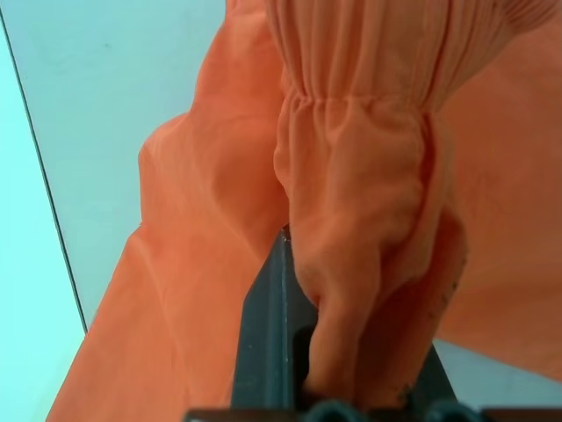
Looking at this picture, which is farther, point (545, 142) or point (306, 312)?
point (545, 142)

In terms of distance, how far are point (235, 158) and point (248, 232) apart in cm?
2.2

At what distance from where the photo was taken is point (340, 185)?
0.061 meters

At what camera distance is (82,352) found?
0.164 metres

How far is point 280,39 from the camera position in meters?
0.067

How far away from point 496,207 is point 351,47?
12.1cm

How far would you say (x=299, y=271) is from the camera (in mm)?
65

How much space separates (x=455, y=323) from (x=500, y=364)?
0.083 ft

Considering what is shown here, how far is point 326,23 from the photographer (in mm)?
62

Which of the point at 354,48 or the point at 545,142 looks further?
the point at 545,142

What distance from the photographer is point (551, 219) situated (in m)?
0.144

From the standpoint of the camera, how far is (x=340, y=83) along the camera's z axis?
0.064 m

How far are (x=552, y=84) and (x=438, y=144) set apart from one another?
12.1 centimetres

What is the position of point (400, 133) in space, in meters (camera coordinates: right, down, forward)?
(0.022, -0.014, 0.061)

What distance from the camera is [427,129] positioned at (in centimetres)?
6.3

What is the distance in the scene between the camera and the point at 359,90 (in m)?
0.063

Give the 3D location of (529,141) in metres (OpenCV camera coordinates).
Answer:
(0.107, -0.030, 0.145)

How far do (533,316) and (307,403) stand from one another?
13.4cm

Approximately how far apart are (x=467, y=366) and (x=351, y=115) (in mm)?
144

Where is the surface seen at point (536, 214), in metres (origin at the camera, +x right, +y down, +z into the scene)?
(0.110, 0.001, 0.145)

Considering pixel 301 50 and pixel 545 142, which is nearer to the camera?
pixel 301 50
